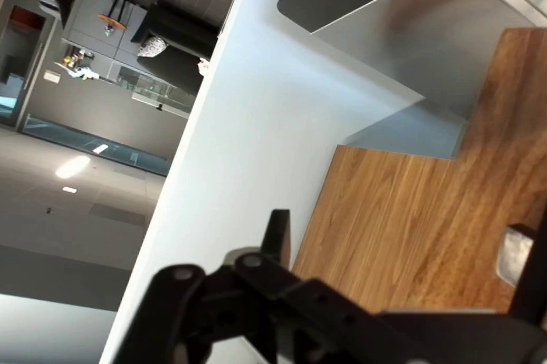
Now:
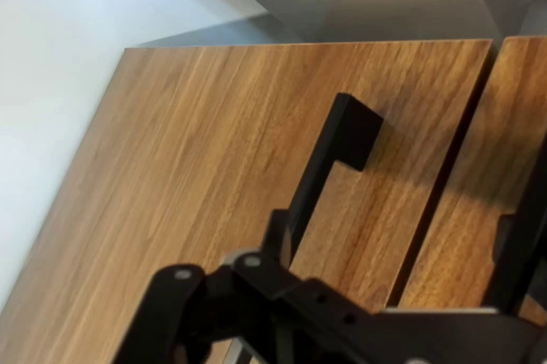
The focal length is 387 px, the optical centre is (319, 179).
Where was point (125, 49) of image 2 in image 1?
[338, 145]
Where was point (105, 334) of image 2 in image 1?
hidden
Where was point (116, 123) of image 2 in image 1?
[343, 201]
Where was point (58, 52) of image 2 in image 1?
[299, 154]
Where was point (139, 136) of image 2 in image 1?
[367, 213]
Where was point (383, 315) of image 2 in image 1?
on the gripper
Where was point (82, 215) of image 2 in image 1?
[329, 266]
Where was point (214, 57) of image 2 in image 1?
[423, 164]
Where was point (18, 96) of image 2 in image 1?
[278, 186]
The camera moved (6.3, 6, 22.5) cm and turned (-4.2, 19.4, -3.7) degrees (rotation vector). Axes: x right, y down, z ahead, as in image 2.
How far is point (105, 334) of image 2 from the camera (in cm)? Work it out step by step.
Match in image 1: hidden, so can't triangulate
Depth ≈ 36.1 cm
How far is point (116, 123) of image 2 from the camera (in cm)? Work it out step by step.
Match in image 1: (343, 201)
Lens distortion: small
Corrected for the turn = (343, 201) rotated by (4.2, -19.4, 3.7) degrees = (209, 170)
Parallax in x = 209 - 116 = 93 px
Pixels from centre = 209 - 319 = -110 px
Depth = (focal length × move right - pixels from centre × move ahead) / parallax = (387 × 6.3 - (-110) × 22.5) / 93 = (2438.1 - (-2475)) / 93 = 4913.1 / 93 = 52.8 cm
